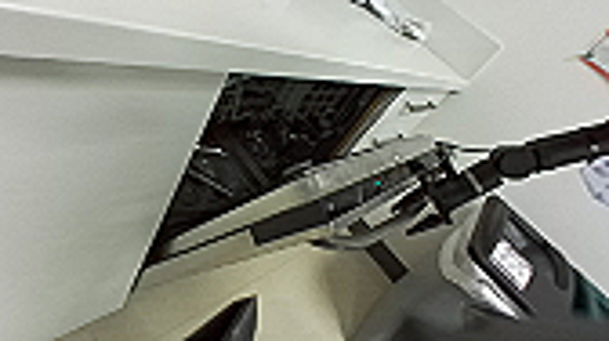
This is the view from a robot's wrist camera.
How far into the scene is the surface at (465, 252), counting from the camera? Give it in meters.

0.88 m

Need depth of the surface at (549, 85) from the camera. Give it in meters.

1.16 m

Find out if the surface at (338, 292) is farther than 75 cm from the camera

Yep

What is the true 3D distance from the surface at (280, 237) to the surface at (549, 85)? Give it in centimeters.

120 cm

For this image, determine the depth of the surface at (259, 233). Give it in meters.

0.50 m

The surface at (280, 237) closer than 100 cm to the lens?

Yep

